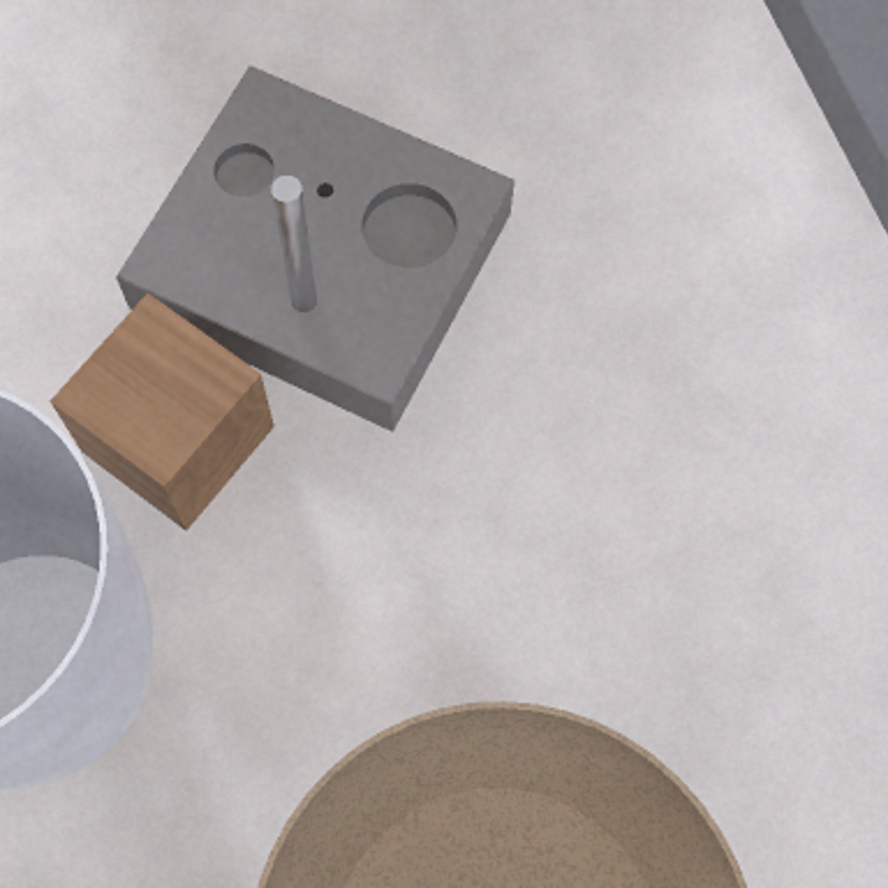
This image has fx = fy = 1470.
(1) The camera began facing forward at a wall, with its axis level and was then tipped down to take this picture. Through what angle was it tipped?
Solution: ~70°.
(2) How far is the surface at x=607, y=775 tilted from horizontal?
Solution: ~56°.
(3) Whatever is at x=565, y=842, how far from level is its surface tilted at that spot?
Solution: ~0°.
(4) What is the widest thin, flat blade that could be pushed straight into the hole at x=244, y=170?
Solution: ~1.6 centimetres.
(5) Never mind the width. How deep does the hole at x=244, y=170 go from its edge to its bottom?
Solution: ~0.5 centimetres.
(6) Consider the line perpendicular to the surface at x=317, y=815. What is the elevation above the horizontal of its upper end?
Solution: ~25°.
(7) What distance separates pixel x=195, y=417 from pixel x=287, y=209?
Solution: ~5.5 centimetres.
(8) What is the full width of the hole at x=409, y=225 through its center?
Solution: ~2.5 centimetres.
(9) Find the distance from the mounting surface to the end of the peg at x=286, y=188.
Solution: ~5.6 centimetres.
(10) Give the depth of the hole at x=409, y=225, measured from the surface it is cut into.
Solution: ~0.6 centimetres.
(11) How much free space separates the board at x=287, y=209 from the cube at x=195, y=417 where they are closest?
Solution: ~0.6 centimetres.
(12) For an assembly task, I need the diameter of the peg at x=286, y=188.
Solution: ~0.7 centimetres.
